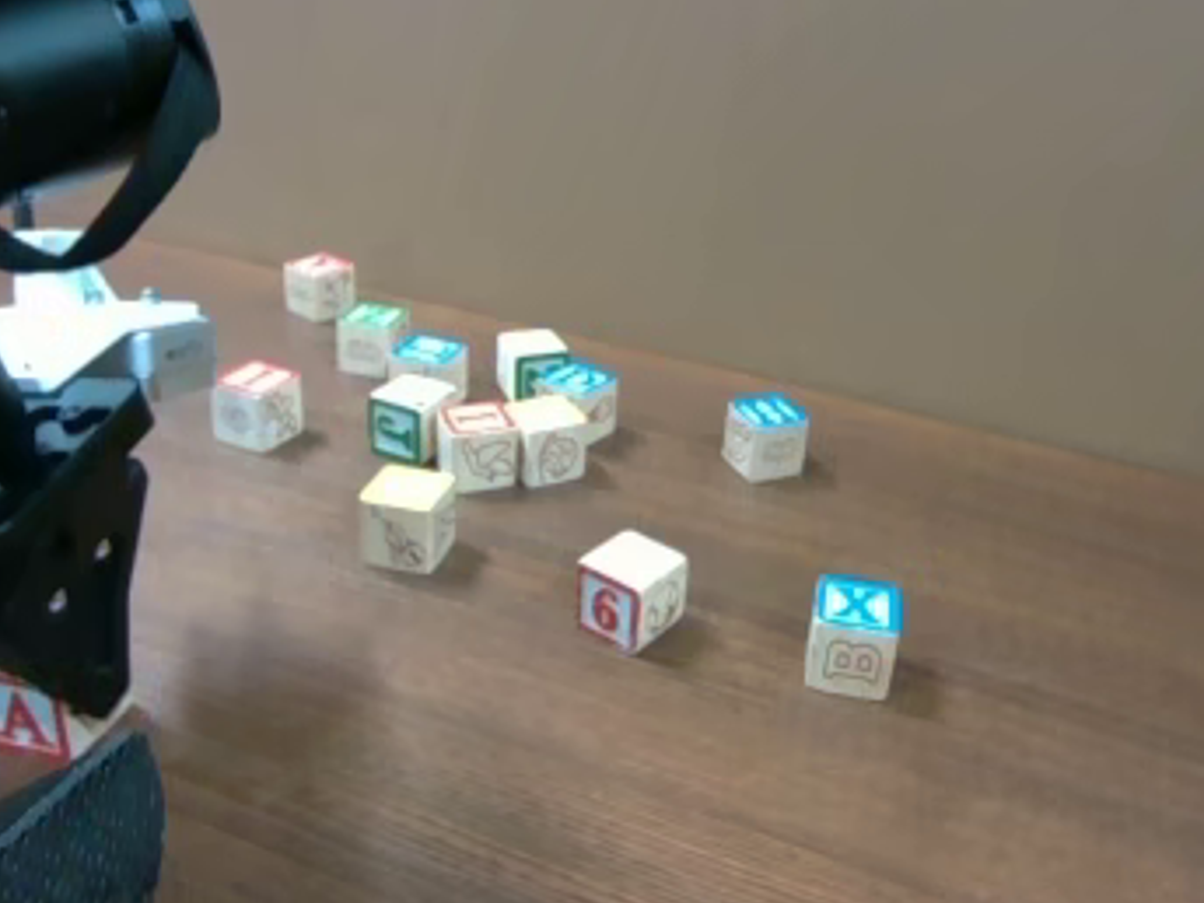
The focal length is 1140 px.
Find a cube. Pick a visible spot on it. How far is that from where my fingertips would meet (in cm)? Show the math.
Where the fingertips would meet: at (707, 806), depth ~ 9.5 cm
Cube: at (631, 568), depth ~ 41.3 cm
Ahead = object depth - fingertip depth = 41.3 - 9.5 = 31.8 cm
Right of the fingertips ~ -2.8 cm
Down from the fingertips ~ 3.0 cm
Distance = sqrt(ahead**2 + right**2 + down**2) = sqrt(31.8**2 + (-2.8)**2 + 3.0**2) = 32.1 cm
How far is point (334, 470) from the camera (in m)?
0.514
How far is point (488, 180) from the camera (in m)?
0.677
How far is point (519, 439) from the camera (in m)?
0.510
